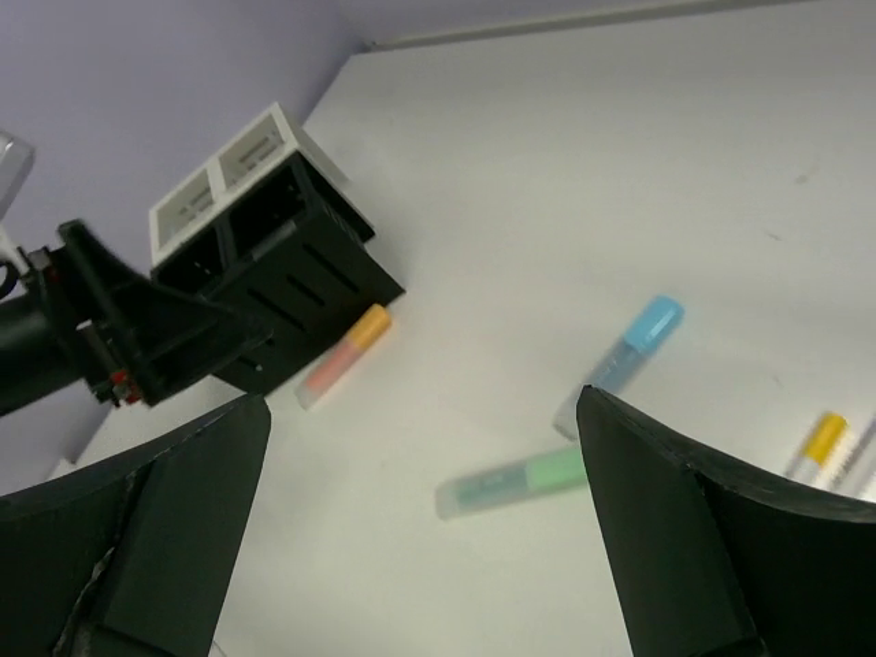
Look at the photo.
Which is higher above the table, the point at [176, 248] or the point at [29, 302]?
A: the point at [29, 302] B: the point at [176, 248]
A

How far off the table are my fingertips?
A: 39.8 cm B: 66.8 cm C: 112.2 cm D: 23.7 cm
D

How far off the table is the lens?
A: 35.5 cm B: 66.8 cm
A

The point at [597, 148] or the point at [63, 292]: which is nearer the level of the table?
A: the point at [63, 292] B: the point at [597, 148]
B

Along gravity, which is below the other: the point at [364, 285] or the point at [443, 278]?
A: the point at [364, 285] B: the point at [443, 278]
B

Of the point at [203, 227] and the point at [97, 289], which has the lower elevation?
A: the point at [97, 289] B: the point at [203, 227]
B

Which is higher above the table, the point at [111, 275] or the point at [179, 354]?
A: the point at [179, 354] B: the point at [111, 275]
B

